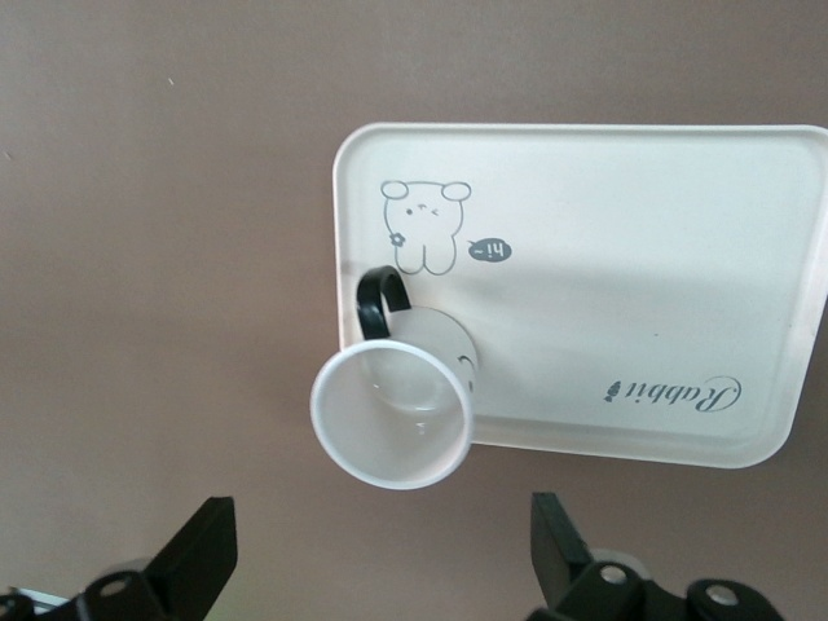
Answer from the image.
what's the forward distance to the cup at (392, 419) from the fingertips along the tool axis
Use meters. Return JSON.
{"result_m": 0.195}
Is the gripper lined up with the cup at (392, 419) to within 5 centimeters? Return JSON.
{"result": true}
